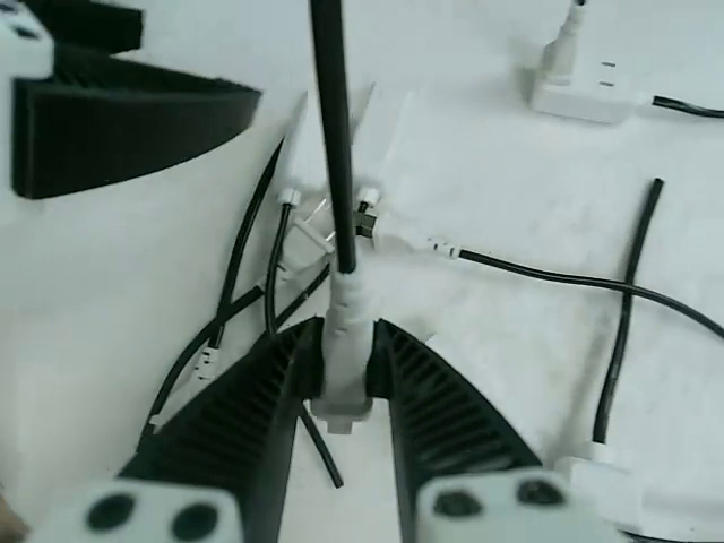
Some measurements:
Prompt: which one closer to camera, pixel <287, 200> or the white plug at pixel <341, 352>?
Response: white plug at pixel <341, 352>

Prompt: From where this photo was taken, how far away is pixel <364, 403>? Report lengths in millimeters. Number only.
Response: 130

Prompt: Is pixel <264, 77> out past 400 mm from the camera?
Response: no

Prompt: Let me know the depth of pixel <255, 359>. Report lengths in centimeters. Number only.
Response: 11.3

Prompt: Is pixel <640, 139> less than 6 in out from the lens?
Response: no

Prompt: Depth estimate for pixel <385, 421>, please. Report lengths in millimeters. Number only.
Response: 224

